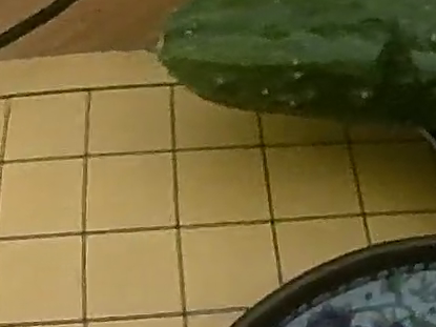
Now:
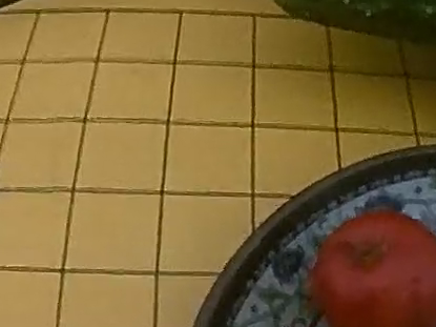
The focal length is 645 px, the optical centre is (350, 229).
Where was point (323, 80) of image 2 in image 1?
[254, 160]
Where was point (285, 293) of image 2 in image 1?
out of view
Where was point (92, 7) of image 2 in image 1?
out of view
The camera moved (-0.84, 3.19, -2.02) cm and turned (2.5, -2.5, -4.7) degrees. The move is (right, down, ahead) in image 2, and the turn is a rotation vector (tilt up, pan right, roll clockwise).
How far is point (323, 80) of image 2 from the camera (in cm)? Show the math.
In image 1: (254, 160)
Lens distortion: small
With the camera's turn undone = (254, 160) rotated by (-2.5, 2.5, 4.7) degrees = (288, 182)
Parallax in y = 182 - 80 = 102 px
Pixels from centre = 182 - 229 = -47 px
Depth = (focal length · move down - pixels from centre · move ahead) / parallax = (645 · 3.19 - (-47) · (-2.02)) / 102 = (2057.55 - 94.94) / 102 = 1962.61 / 102 = 19.2 cm
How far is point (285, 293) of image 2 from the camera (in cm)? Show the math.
In image 1: out of view, so can't triangulate
Depth by eye ≈ 14.5 cm
